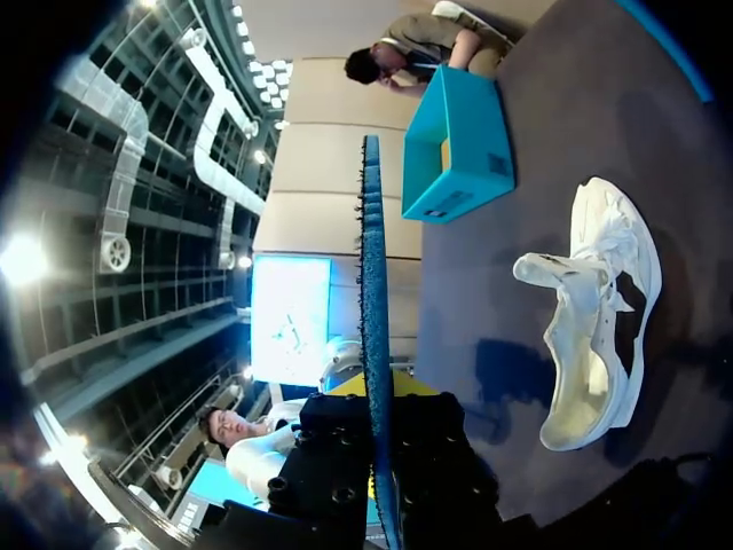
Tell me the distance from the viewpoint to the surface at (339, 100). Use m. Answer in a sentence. Seen from the camera, the surface at (339, 100) lies at a depth of 1.99 m.
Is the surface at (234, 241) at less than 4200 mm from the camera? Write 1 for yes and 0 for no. 0
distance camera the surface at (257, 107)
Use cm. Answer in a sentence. Measured from the camera, the surface at (257, 107) is 436 cm away.
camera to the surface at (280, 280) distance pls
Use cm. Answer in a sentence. The surface at (280, 280) is at a depth of 178 cm.
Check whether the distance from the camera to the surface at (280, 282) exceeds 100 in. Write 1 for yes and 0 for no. 0
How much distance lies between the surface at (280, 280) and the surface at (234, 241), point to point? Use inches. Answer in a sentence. The estimated distance from the surface at (234, 241) to the surface at (280, 280) is 191 in.
